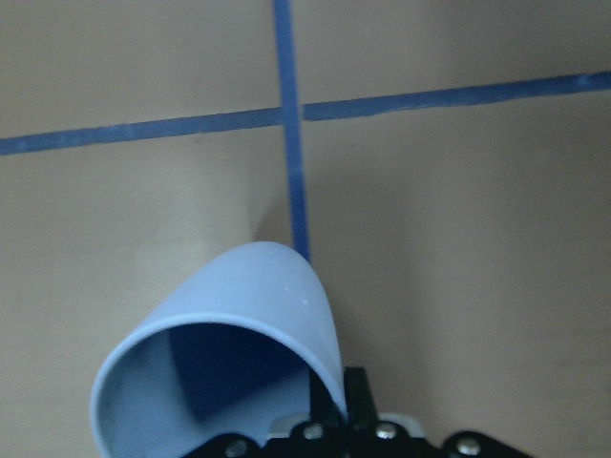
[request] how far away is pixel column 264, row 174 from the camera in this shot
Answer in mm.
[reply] 268 mm, roughly.
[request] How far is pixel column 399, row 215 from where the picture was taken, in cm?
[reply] Around 26.7 cm.
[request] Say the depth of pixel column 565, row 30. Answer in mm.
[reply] Somewhere near 247 mm.
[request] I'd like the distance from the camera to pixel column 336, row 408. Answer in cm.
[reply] Estimated at 12.7 cm.
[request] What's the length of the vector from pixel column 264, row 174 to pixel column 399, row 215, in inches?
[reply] Around 3.4 in.
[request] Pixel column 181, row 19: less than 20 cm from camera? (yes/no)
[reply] No
